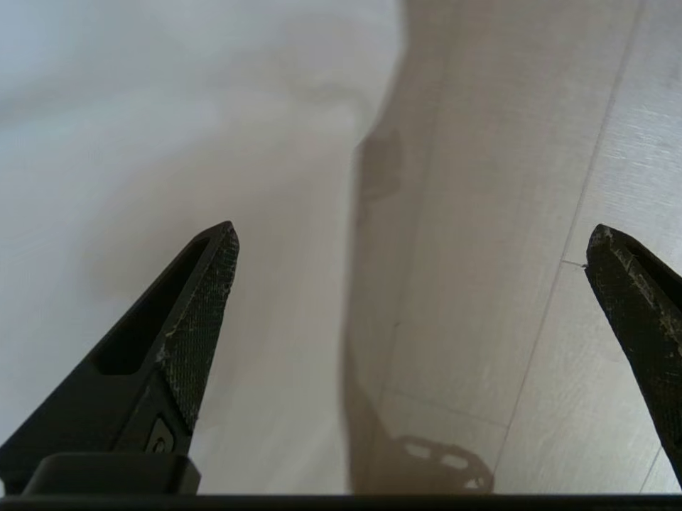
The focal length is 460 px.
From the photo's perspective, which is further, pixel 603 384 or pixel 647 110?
pixel 603 384

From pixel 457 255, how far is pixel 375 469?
1.311 feet

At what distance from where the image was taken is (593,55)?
1.678 ft

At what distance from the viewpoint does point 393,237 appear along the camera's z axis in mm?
663

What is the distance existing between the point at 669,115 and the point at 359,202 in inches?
15.95

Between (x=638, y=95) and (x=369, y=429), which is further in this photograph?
(x=369, y=429)

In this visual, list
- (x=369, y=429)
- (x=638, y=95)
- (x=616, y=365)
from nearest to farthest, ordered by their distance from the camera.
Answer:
1. (x=638, y=95)
2. (x=616, y=365)
3. (x=369, y=429)

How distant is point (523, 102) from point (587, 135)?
0.088 meters

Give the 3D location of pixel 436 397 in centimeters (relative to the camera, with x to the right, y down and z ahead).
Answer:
(14.9, 22.2, 70.0)

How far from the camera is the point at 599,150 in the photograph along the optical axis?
1.766 feet

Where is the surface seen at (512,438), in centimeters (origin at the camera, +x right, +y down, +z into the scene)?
(26.3, 28.2, 67.7)

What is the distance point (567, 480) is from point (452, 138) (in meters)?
0.544

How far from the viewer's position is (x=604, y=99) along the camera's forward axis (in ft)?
1.711

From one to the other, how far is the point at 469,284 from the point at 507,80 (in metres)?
0.274

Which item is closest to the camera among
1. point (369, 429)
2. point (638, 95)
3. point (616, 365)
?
point (638, 95)

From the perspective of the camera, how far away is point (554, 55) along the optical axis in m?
0.523

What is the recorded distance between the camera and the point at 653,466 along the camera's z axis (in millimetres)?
630

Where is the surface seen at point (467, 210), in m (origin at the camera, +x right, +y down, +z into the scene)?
(0.174, -0.061, 0.615)

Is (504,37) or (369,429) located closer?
(504,37)

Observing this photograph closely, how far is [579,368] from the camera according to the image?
61.5 cm

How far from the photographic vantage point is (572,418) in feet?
2.104

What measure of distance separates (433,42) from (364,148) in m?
0.163

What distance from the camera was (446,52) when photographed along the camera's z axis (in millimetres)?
578
